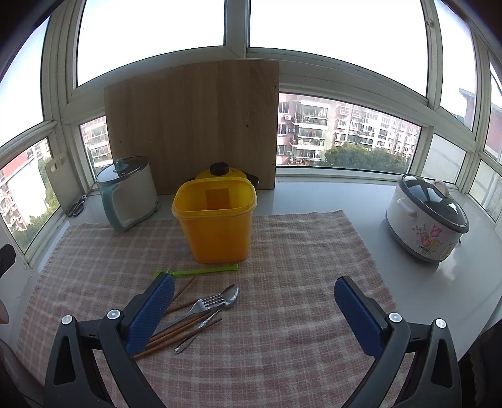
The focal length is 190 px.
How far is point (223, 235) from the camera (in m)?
0.332
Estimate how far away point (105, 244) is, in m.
0.410
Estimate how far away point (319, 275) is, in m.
0.367
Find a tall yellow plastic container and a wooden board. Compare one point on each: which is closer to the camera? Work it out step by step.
Tall yellow plastic container: pixel (199, 200), depth ~ 39.8 cm
Wooden board: pixel (192, 116), depth ~ 48.2 cm
Comparison: 39.8 < 48.2
Closer: tall yellow plastic container
